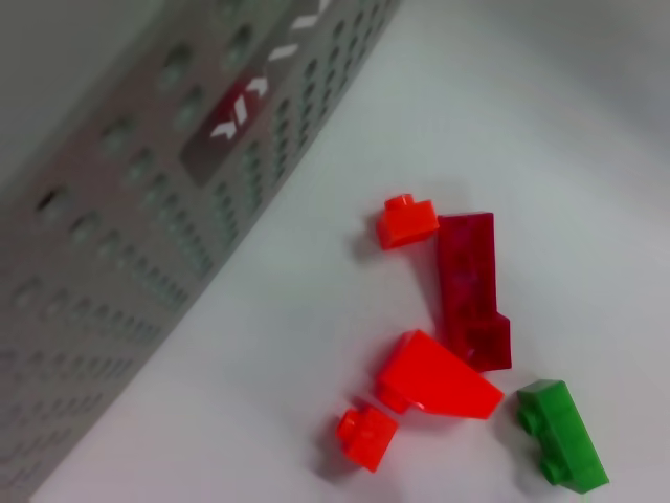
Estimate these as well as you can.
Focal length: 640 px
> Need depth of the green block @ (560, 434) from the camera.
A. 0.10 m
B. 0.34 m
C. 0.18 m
C.
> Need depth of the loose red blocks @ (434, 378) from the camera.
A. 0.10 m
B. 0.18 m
B.
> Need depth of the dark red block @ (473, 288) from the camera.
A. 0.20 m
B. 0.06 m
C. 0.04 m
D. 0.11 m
A.
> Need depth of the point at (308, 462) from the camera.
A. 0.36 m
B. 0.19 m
B.
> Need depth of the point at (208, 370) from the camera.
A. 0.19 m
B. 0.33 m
A.
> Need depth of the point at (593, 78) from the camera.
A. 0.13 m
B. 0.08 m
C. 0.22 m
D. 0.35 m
C.
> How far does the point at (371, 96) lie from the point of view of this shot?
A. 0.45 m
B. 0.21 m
B.
